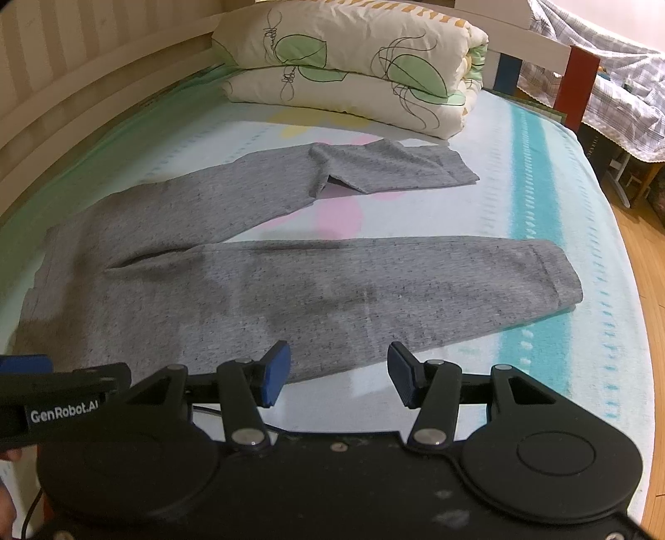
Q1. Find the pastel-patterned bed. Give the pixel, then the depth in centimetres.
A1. 540,175, 57.9 cm

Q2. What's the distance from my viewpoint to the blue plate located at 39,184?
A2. Not in view.

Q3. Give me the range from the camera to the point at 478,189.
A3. 53.0 cm.

